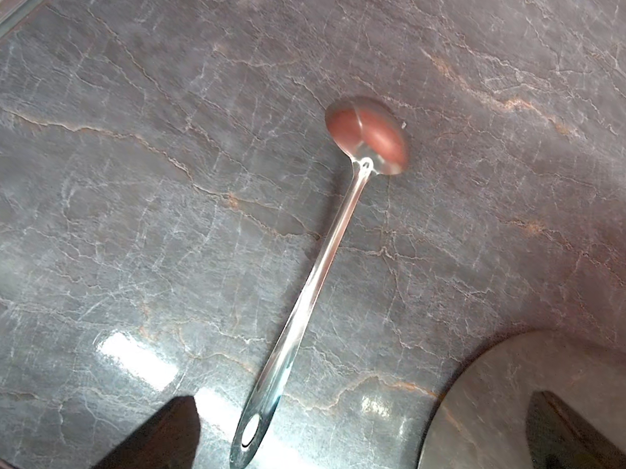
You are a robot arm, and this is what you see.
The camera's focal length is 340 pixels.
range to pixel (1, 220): 9.7 in
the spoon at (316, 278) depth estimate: 10.0 in
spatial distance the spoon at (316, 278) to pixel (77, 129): 7.3 in
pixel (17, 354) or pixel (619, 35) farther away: pixel (619, 35)
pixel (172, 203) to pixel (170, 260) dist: 1.5 in
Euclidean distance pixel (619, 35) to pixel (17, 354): 22.7 in
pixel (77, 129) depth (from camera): 9.9 in
